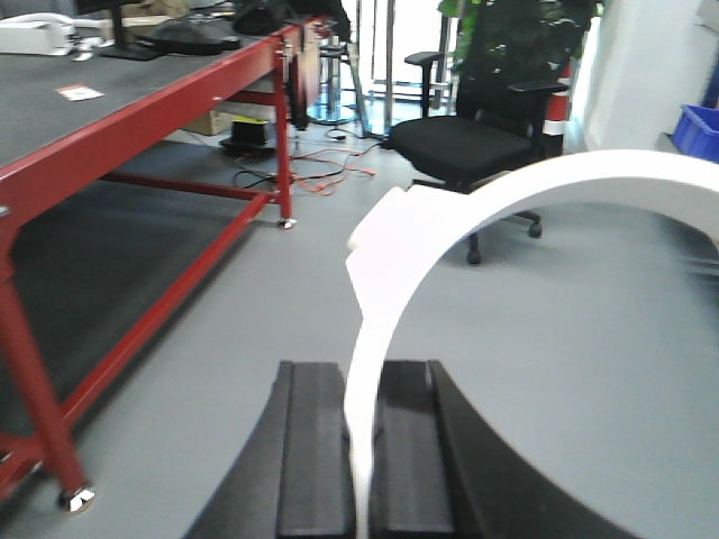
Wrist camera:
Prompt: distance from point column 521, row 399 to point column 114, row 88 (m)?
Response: 1.32 m.

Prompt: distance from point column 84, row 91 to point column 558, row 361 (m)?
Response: 1.46 m.

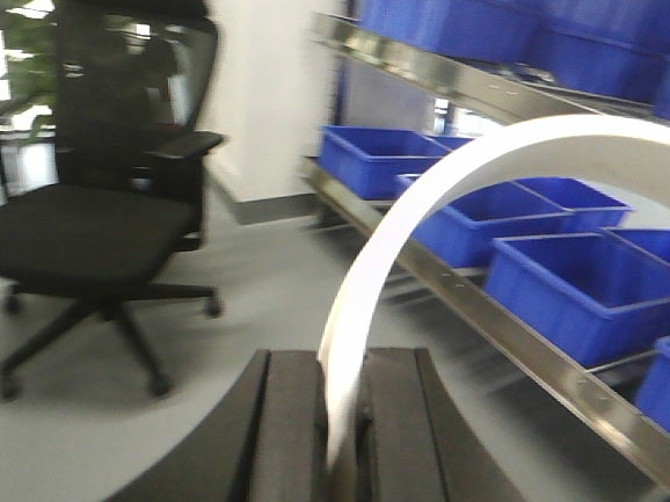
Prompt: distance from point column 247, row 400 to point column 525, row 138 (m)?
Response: 0.09 m.

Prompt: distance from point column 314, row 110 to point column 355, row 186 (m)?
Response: 0.36 m.

